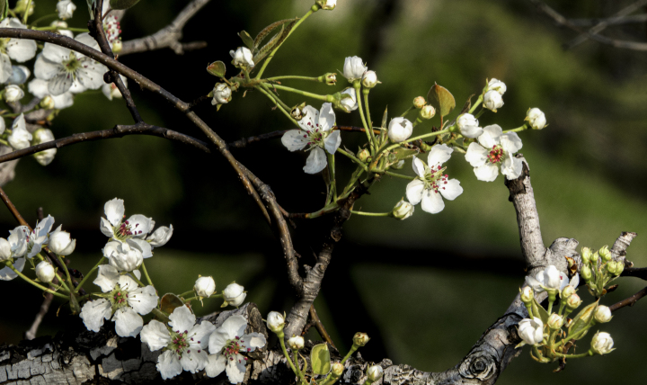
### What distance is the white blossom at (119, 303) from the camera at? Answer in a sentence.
The white blossom at (119, 303) lies at roughly 23.0 centimeters from the camera.

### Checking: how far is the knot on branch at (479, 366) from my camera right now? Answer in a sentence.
Seen from the camera, the knot on branch at (479, 366) lies at a depth of 23.0 centimeters.

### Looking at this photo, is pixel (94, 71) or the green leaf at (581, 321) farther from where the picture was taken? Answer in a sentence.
Given pixel (94, 71) and the green leaf at (581, 321), the farther one from the lens is pixel (94, 71).

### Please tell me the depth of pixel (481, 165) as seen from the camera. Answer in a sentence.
The scene depth at pixel (481, 165) is 23.5 centimeters.

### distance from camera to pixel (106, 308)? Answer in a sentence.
Looking through the camera, pixel (106, 308) is about 23.1 centimeters away.

